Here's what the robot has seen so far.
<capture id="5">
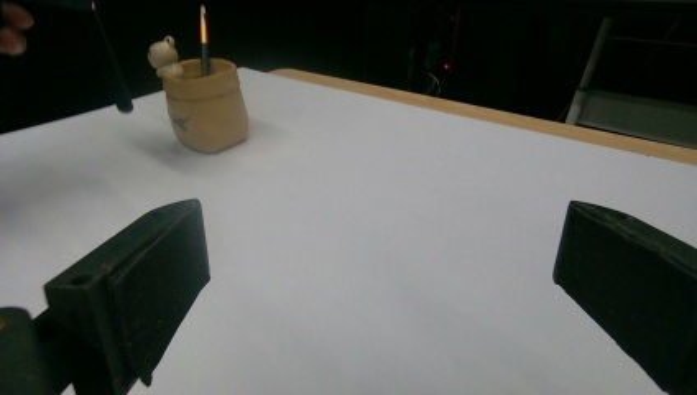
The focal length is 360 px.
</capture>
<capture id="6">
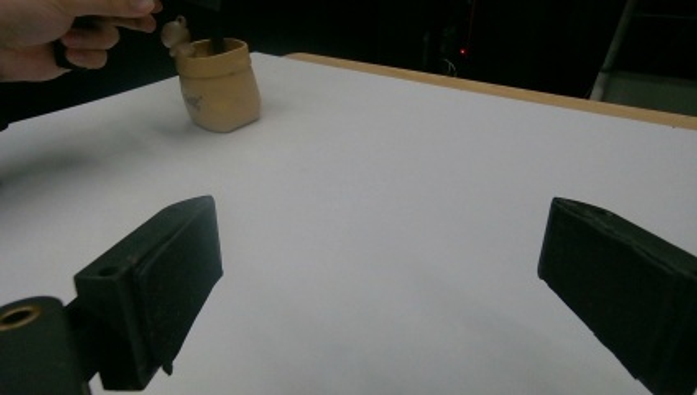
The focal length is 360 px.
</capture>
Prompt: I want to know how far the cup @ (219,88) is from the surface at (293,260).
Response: ~21.5 centimeters.

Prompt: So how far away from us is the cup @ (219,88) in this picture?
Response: ~34.3 centimeters.

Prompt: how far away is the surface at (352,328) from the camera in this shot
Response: ~17.1 centimeters.

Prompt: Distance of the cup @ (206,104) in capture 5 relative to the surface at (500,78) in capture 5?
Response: ~154.3 centimeters.

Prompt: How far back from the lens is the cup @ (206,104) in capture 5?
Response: ~33.7 centimeters.

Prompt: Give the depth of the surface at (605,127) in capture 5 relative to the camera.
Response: ~139.0 centimeters.

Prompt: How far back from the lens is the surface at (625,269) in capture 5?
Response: ~6.9 centimeters.

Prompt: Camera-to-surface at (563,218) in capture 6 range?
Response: ~8.6 centimeters.

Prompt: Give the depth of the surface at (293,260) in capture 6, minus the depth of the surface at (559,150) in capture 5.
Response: -13.3 centimeters.

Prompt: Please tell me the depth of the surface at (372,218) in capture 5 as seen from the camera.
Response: ~26.7 centimeters.

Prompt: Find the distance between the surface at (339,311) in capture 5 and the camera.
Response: ~19.7 centimeters.

